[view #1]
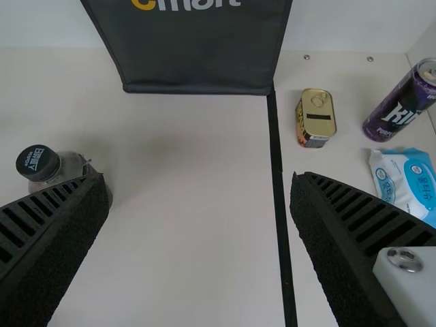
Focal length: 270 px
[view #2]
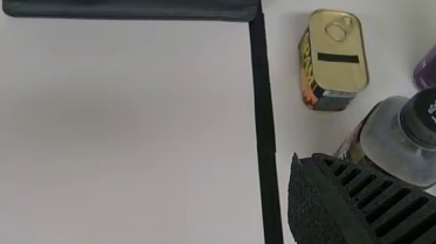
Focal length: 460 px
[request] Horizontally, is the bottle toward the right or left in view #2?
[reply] Right
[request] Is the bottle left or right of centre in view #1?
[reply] Left
